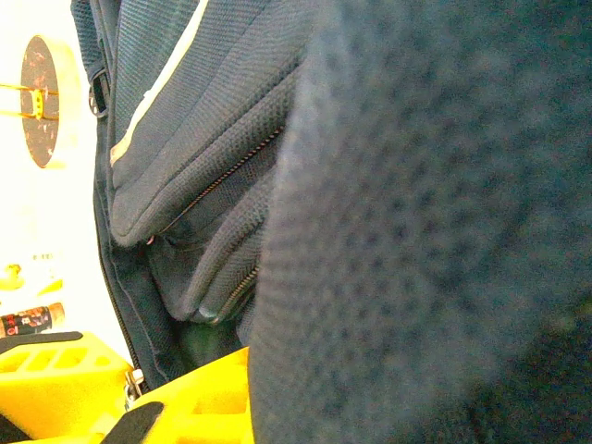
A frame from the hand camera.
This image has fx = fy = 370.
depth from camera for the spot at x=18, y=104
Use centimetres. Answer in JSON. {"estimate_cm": 45.2}
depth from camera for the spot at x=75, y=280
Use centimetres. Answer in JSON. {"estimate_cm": 46.0}
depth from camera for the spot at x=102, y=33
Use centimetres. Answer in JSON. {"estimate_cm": 24.9}
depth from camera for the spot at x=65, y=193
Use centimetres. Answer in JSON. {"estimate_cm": 45.8}
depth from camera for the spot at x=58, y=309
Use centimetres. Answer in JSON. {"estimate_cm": 49.6}
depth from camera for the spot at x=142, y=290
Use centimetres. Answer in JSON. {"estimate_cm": 19.4}
